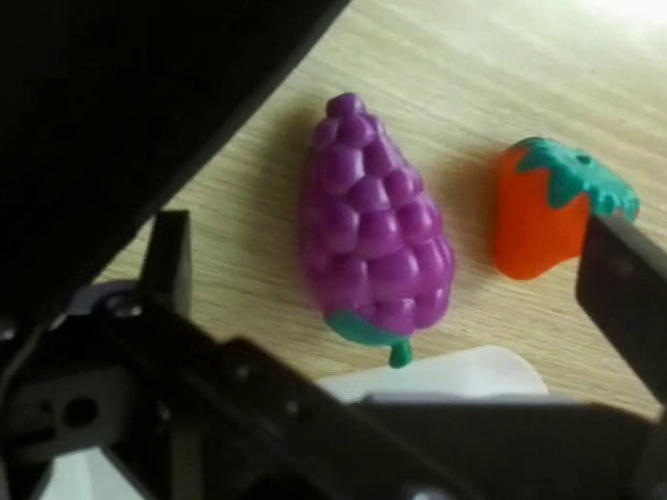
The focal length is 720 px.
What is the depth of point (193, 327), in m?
0.110
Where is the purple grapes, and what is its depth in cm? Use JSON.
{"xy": [380, 238], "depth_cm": 20.5}
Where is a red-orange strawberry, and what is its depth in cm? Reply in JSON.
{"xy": [531, 227], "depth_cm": 23.7}
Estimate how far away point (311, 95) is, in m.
0.231
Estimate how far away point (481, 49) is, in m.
0.253
